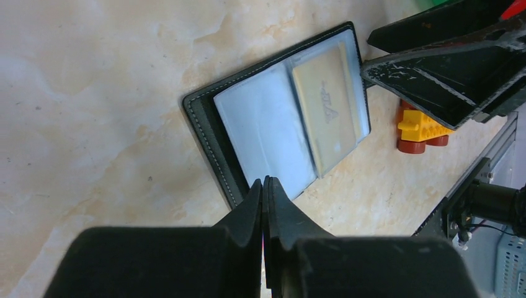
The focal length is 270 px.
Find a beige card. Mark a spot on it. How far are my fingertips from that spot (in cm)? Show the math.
Where the fingertips would meet: pixel (267, 184), depth ~ 14.9 cm
Beige card: pixel (322, 77), depth ~ 20.4 cm
Ahead = object depth - fingertip depth = 20.4 - 14.9 = 5.5 cm
Right of the fingertips ~ 4.2 cm
Down from the fingertips ~ -7.4 cm
Distance = sqrt(ahead**2 + right**2 + down**2) = sqrt(5.5**2 + 4.2**2 + (-7.4)**2) = 10.1 cm
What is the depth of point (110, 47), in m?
0.124
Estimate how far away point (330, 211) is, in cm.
24.8
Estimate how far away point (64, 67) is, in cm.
11.5
